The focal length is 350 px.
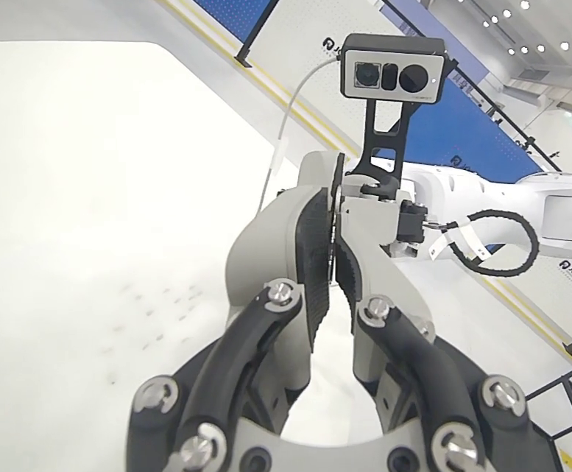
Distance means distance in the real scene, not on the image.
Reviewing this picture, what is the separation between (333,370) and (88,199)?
0.327 metres

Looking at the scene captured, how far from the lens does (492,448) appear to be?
62 mm

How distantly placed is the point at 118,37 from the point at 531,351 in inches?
150.07

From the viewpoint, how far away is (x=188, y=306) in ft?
1.186

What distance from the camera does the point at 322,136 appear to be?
10.026ft

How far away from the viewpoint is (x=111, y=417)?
0.266 meters

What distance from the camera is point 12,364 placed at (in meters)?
0.252

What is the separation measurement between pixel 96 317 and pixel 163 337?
55mm

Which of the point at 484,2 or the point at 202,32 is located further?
the point at 484,2

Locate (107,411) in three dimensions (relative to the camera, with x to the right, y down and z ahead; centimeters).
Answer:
(-12.6, 12.4, 26.7)

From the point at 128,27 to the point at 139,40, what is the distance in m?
0.131

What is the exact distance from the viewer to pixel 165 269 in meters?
0.372

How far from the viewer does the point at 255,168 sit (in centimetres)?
62.0

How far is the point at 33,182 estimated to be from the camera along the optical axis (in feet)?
1.134

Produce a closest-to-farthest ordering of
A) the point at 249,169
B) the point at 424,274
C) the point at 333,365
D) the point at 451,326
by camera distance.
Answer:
the point at 333,365 < the point at 249,169 < the point at 451,326 < the point at 424,274

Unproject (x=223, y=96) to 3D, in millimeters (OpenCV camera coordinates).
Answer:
(-419, -934, 2394)

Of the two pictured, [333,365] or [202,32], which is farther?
[202,32]

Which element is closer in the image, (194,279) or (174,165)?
(194,279)

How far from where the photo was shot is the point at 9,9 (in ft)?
5.458

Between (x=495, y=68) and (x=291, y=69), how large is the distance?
5.825 meters

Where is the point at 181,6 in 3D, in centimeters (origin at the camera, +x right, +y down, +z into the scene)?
(-88.2, -191.5, 295.4)

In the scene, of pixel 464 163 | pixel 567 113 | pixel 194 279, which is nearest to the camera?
pixel 194 279

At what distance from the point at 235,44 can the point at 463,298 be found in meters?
2.859
